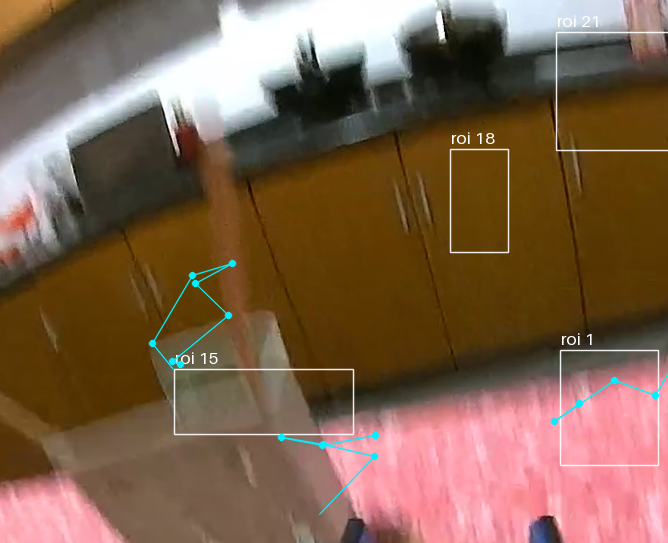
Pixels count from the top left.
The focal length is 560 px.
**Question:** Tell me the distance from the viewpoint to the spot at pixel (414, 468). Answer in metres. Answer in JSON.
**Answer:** {"estimate_m": 0.36}

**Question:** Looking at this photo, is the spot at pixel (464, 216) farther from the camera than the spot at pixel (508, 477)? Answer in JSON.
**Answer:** {"estimate": true}

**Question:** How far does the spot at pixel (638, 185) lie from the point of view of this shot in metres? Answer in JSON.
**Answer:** {"estimate_m": 1.26}

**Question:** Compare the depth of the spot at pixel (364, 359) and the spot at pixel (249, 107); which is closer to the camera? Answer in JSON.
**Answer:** {"estimate": "spot at pixel (364, 359)"}

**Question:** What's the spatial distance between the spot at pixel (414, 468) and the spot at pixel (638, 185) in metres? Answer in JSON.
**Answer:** {"estimate_m": 1.20}

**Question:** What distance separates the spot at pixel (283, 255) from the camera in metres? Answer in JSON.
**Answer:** {"estimate_m": 1.44}

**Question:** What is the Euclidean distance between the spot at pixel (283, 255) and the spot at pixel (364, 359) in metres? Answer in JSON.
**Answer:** {"estimate_m": 0.37}

